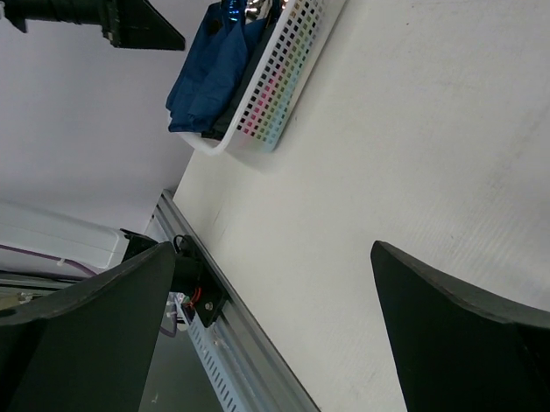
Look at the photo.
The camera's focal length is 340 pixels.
Taking depth into account, the spot at <509, 39> and the spot at <373, 345> are 31.1 cm apart.
Of the spot at <451, 195> and the spot at <41, 47>, the more distant from the viewpoint is the spot at <41, 47>.
The depth of the spot at <52, 370> is 7.0 cm.
The spot at <509, 39> lies at roughly 30.8 cm from the camera.
The direct distance between the spot at <41, 47> and the spot at <238, 270> works out to 52.6 cm.
The spot at <130, 80> appears at a camera distance of 69.4 cm.
The spot at <52, 370> lies at a distance from the spot at <130, 80> of about 73.1 cm.
Between the spot at <373, 345> and the spot at <238, 270>, the one that comes first in depth is the spot at <373, 345>.
